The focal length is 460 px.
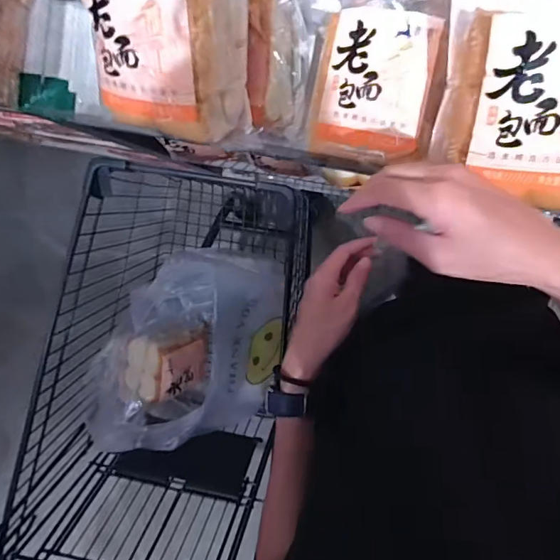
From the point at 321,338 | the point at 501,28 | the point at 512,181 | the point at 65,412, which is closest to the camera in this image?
the point at 501,28

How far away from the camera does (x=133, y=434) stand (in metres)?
0.888

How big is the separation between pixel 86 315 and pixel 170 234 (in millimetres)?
301

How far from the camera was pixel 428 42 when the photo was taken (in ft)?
1.517

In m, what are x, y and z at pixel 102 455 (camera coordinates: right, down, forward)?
(-0.371, 0.369, 0.996)

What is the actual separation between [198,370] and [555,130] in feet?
2.992

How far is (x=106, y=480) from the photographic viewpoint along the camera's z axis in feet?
3.078

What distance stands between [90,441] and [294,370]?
0.704m

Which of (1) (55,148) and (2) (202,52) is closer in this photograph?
(2) (202,52)

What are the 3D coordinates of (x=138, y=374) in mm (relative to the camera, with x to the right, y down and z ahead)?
(-313, 209, 1044)

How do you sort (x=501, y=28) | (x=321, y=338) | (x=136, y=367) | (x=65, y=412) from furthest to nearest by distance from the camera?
(x=136, y=367)
(x=65, y=412)
(x=321, y=338)
(x=501, y=28)

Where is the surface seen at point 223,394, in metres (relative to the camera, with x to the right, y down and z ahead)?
(-0.114, 0.236, 0.953)

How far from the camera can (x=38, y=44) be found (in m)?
0.695

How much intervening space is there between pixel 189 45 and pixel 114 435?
71.9cm

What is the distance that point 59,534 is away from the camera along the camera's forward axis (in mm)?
834

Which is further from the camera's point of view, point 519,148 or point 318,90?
point 318,90

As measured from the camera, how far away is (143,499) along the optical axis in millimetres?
904

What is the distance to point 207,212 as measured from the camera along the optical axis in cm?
107.6

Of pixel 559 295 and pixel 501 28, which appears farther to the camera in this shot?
pixel 501 28

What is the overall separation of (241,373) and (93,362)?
0.962 feet

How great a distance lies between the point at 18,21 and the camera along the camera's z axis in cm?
66.6

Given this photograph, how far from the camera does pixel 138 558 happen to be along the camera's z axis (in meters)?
0.806

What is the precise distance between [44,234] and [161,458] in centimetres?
101.9
